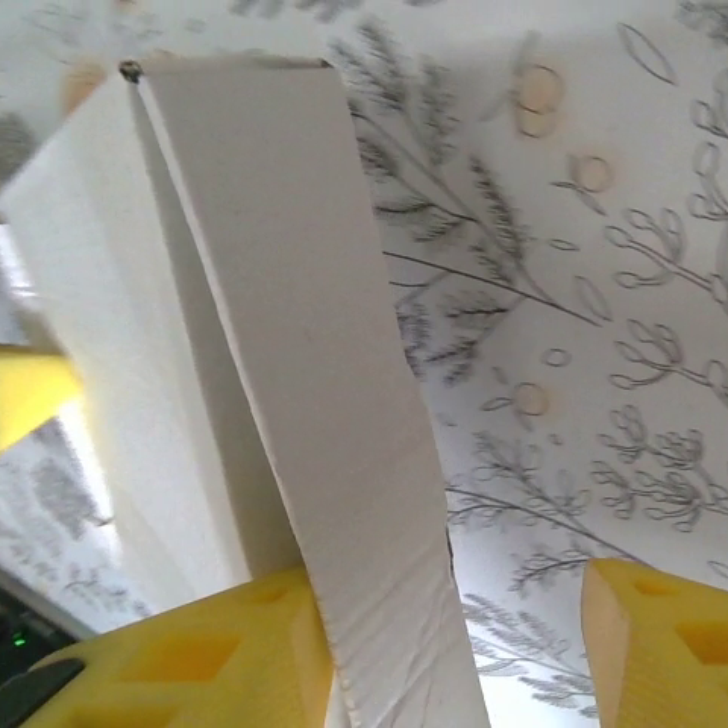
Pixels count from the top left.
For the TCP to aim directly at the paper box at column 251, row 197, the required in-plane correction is 2.6 cm left and 5.9 cm up.
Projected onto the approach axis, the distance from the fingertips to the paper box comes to 0.6 cm.
